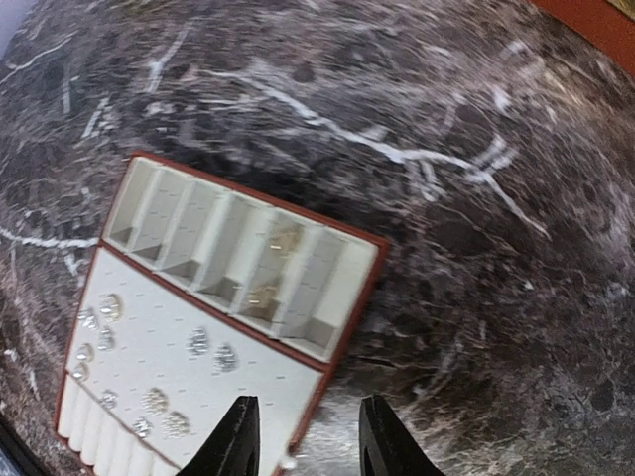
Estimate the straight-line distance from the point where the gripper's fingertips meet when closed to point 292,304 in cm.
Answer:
5.7

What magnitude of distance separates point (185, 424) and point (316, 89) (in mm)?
194

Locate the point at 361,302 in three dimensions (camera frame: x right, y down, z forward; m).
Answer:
(0.022, 0.026, 0.135)

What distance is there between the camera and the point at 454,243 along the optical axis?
15.1 centimetres

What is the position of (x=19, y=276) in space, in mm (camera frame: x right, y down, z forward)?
(-265, 34, 233)

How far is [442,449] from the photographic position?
135 millimetres

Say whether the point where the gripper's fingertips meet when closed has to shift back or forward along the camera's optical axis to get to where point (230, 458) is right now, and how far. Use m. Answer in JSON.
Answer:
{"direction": "back", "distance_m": 0.030}

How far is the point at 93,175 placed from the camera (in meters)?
0.220

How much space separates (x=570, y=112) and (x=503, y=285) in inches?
4.24

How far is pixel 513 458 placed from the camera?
0.408 ft

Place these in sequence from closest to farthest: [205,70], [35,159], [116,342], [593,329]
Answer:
[593,329]
[116,342]
[205,70]
[35,159]

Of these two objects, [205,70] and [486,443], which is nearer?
[486,443]

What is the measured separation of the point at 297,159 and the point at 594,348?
187 mm

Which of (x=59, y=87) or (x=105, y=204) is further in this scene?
(x=59, y=87)

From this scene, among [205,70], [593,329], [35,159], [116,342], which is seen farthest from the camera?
[35,159]

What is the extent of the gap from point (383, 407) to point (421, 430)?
8.2cm

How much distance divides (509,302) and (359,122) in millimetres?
119

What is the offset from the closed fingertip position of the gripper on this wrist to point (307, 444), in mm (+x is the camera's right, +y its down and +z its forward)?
(-1, 53, 59)

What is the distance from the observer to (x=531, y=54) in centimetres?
15.3

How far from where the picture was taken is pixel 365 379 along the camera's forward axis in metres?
0.151

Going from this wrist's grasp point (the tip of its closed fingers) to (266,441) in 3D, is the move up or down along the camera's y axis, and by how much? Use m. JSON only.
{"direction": "down", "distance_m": 0.040}

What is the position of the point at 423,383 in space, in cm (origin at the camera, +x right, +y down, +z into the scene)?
(5.4, 6.8, 14.4)

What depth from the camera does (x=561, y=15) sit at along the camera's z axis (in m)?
0.144

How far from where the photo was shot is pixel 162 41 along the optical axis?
0.227 m

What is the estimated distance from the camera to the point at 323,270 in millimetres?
154

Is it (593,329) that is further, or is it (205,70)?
(205,70)

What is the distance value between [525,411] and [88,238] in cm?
29.0
